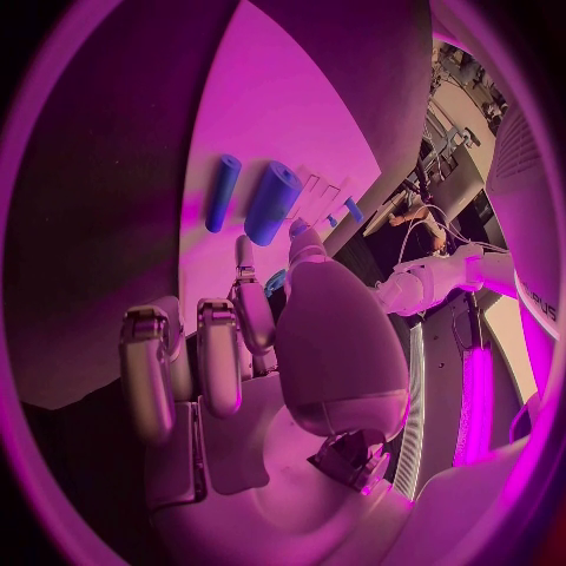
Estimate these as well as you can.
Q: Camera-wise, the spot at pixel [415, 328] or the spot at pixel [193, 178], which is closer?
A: the spot at pixel [193, 178]
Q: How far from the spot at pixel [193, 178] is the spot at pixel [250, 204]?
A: 2.5in
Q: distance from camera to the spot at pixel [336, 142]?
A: 5.6in
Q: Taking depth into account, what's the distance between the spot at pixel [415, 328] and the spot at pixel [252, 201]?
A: 145.2in
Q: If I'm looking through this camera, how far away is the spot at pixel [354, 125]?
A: 5.2in
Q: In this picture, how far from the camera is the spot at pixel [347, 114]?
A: 4.6in
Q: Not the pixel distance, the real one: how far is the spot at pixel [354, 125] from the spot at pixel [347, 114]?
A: 1.0in
